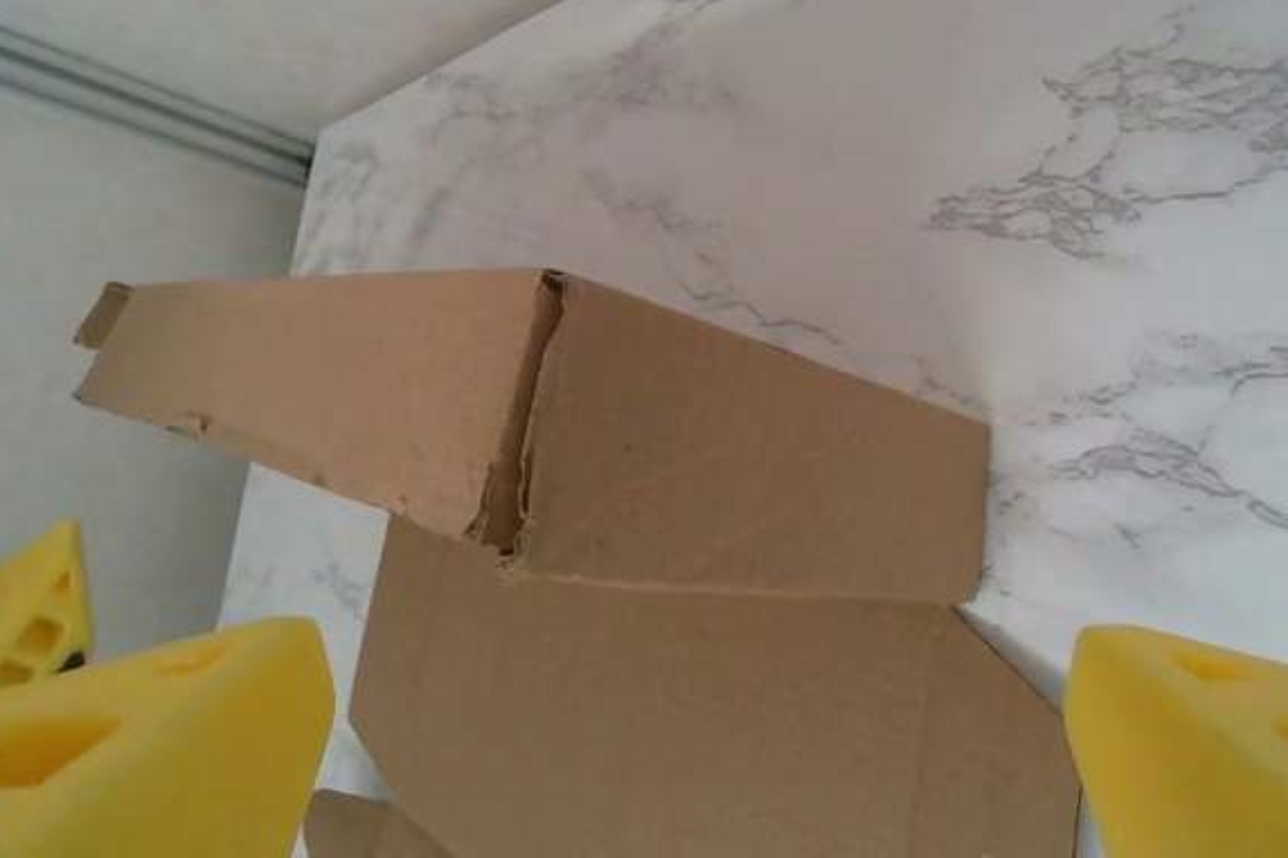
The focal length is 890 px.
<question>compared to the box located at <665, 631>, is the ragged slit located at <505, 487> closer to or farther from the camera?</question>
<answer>closer</answer>
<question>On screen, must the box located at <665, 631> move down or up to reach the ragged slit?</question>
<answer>up</answer>
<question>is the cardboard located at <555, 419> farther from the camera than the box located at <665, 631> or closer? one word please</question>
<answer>closer</answer>
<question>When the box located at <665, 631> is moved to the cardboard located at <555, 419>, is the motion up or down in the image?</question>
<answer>up</answer>
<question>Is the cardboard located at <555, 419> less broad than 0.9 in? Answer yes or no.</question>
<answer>no</answer>
